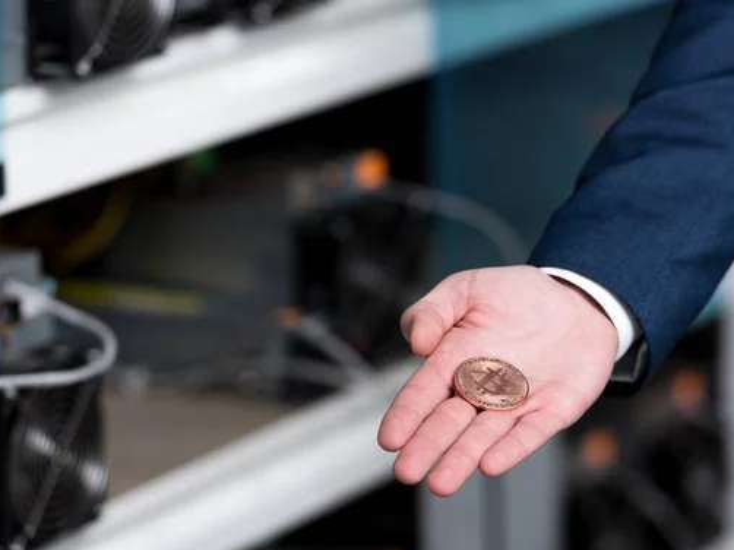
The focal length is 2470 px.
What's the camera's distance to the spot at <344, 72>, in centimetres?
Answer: 168.3 centimetres.
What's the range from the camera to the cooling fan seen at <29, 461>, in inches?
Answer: 57.5 inches.
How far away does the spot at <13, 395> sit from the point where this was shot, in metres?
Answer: 1.440 metres.
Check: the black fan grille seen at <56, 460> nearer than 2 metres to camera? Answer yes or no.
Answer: Yes.
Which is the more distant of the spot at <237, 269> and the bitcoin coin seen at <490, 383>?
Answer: The spot at <237, 269>.
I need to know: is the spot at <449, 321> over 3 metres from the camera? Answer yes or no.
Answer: No.
